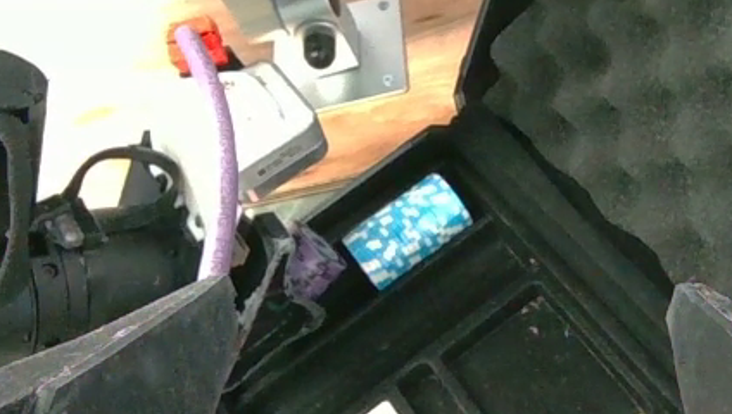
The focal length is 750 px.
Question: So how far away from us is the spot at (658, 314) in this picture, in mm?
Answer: 332 mm

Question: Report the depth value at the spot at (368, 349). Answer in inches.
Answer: 17.0 in

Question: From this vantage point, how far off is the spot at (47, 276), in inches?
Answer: 11.2 in

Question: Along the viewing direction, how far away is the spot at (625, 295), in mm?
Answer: 344 mm

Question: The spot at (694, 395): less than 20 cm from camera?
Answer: yes

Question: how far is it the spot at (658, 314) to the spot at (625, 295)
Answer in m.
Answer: 0.018 m

